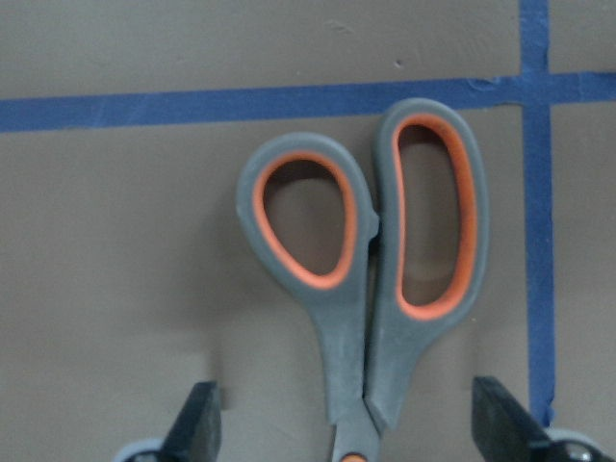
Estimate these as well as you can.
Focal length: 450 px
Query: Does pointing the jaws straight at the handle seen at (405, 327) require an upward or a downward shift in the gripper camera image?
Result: Up.
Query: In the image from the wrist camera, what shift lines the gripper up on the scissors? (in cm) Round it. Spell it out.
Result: Right: one centimetre, up: one centimetre.
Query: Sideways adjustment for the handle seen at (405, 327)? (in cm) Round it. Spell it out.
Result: Right: two centimetres.
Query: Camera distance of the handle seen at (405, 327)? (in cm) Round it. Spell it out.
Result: Fourteen centimetres.
